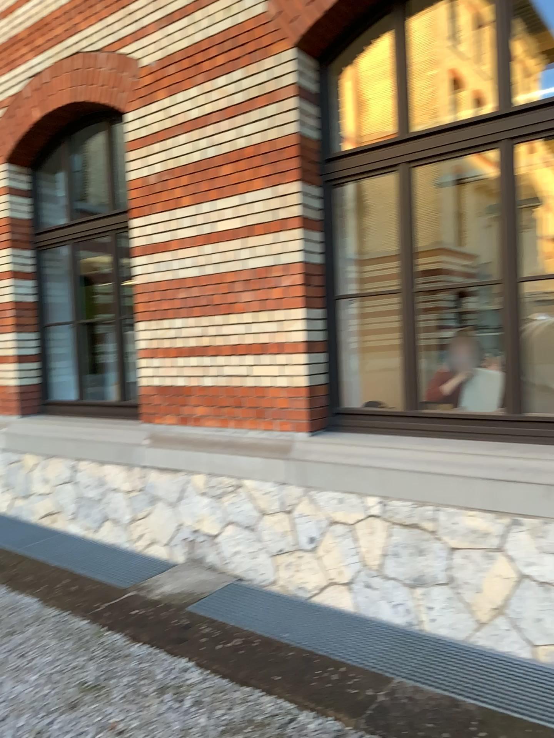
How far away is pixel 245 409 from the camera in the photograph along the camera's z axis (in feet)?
13.4

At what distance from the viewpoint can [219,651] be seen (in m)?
3.05

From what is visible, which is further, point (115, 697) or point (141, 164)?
point (141, 164)

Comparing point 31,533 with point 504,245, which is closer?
point 504,245

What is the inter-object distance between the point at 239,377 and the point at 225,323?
0.39m

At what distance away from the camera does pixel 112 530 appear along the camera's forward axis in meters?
4.74

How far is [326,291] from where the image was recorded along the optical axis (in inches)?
153

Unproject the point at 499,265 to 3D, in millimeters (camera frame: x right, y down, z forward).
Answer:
(1209, -518, 3312)

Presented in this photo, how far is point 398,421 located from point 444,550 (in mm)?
801

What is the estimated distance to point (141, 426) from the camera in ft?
15.3

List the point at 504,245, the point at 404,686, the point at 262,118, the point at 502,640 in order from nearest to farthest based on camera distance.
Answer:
1. the point at 404,686
2. the point at 502,640
3. the point at 504,245
4. the point at 262,118

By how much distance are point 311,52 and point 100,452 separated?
3.28 metres

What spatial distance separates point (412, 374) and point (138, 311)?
7.15 feet

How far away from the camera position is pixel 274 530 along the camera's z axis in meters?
3.85

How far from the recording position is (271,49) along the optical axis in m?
3.83

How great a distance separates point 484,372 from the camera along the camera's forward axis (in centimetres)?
384

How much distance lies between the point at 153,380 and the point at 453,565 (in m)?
2.53

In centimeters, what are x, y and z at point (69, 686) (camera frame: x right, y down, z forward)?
(-95, 150, 282)

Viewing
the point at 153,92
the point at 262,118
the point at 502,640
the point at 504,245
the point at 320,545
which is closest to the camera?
the point at 502,640

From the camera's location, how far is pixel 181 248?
4355mm

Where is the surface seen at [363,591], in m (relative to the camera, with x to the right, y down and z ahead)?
(0.50, 1.30, 3.45)

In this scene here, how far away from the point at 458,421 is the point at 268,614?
5.06 feet

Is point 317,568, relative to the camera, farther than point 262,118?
No
